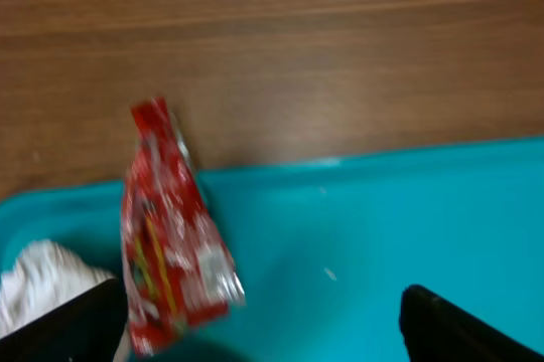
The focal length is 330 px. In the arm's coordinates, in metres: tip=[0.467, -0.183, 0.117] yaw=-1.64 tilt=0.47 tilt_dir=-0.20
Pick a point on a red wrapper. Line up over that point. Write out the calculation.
Red wrapper: at (181, 282)
Spot straight below the gripper: (250, 235)
Error right in the picture ≈ -0.041 m
Error up in the picture ≈ -0.026 m
Picture right, in the arm's axes = (cos(yaw), sin(yaw)) = (cos(-1.64), sin(-1.64)) = (-0.069, -0.998)
Picture up, in the arm's axes = (-sin(yaw), cos(yaw)) = (0.998, -0.069)
Move = error right × picture right + error up × picture up = -0.041 × (-0.069, -0.998) + (-0.026) × (0.998, -0.069) = (-0.023, 0.043) m
New position = tip + move = (0.467, -0.183) + (-0.023, 0.043) = (0.444, -0.140) m
Length of the move = √((-0.023)² + 0.043²) = 0.049 m
Already lined up (within 0.02 m)? 0.049 ≥ 0.02, so no
